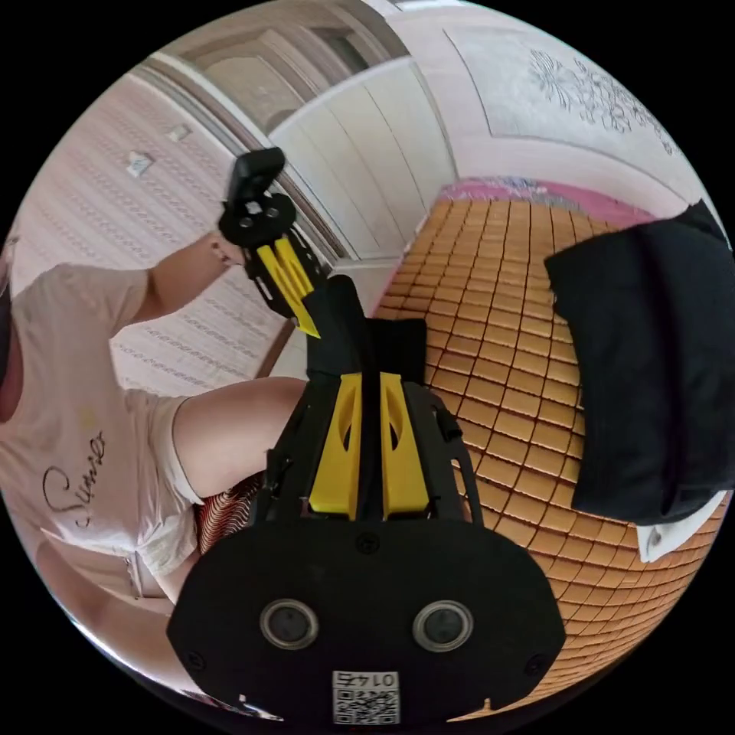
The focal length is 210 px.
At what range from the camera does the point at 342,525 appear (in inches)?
1.88

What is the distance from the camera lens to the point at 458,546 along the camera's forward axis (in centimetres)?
4.2

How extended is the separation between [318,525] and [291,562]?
0.040 ft

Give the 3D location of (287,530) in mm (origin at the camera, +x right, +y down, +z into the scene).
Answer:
(-22, 41, 45)

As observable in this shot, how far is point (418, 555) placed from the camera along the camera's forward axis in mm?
41

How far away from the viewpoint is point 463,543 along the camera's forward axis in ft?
0.138

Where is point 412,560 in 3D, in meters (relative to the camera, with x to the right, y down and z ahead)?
(0.010, 0.045, 0.040)

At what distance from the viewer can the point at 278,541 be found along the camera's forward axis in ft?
0.139

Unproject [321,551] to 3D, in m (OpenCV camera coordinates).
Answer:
(-0.012, 0.043, 0.042)

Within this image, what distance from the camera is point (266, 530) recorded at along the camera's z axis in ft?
0.146

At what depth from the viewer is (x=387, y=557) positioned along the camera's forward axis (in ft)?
0.134

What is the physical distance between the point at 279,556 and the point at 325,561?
12mm

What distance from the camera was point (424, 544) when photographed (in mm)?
43

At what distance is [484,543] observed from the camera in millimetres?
41
